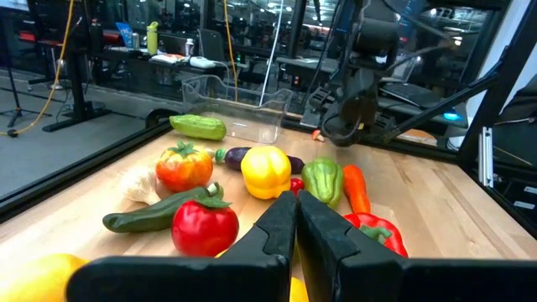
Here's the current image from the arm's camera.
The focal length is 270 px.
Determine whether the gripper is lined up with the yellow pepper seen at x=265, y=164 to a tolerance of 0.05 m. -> No
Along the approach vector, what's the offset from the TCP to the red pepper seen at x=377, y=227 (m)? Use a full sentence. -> The approach-axis offset between the TCP and the red pepper seen at x=377, y=227 is 0.14 m.
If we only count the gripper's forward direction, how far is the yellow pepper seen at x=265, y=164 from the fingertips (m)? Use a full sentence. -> The gripper's remaining advance to be level with the yellow pepper seen at x=265, y=164 is 0.28 m.
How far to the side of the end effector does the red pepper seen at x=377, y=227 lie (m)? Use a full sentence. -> To be in line with the red pepper seen at x=377, y=227, the fingertips should slide 0.10 m to the right.
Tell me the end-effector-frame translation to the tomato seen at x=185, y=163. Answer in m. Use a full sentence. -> The TCP reaches the tomato seen at x=185, y=163 after a tool-frame translation of 0.13 m to the left, 0.09 m down and 0.26 m forward.
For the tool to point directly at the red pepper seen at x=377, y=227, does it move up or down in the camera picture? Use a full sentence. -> To point straight at the red pepper seen at x=377, y=227, the robot's hand shifts in its camera picture down.
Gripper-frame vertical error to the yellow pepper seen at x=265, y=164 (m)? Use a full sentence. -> The up/down offset of the yellow pepper seen at x=265, y=164 from the tool axis, in the gripper's frame, is 0.10 m down.
